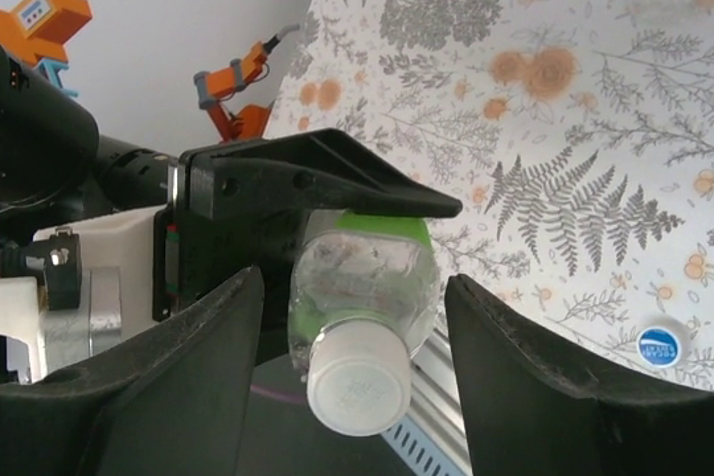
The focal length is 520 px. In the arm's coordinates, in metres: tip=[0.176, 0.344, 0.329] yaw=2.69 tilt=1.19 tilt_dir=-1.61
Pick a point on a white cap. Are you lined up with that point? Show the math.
White cap: at (360, 368)
Going straight down, the gripper lands at: (666, 288)
Gap right in the image: about -0.004 m
Gap up in the image: about -0.026 m
Image right, in the arm's axes = (cos(yaw), sin(yaw)) = (cos(2.69), sin(2.69)) = (-0.900, 0.436)
Image up, in the arm's axes = (-sin(yaw), cos(yaw)) = (-0.436, -0.900)
Move = gap right * image right + gap up * image up = -0.004 * (-0.900, 0.436) + (-0.026) * (-0.436, -0.900) = (0.015, 0.022) m
Target = tip + move = (0.176, 0.344) + (0.015, 0.022) = (0.191, 0.366) m
Length of the move = sqrt(0.015^2 + 0.022^2) = 0.027 m
Lined up (within 0.02 m)? 0.027 >= 0.02, so no
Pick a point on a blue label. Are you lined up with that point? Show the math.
Blue label: at (660, 348)
Going straight down, the gripper lands at: (666, 288)
Gap right in the image: about -0.007 m
Gap up in the image: about -0.042 m
Image right, in the arm's axes = (cos(yaw), sin(yaw)) = (cos(2.69), sin(2.69)) = (-0.900, 0.436)
Image up, in the arm's axes = (-sin(yaw), cos(yaw)) = (-0.436, -0.900)
Move = gap right * image right + gap up * image up = -0.007 * (-0.900, 0.436) + (-0.042) * (-0.436, -0.900) = (0.025, 0.035) m
Target = tip + move = (0.176, 0.344) + (0.025, 0.035) = (0.201, 0.379) m
Length of the move = sqrt(0.025^2 + 0.035^2) = 0.043 m
Lined up (within 0.02 m)? 0.043 >= 0.02, so no
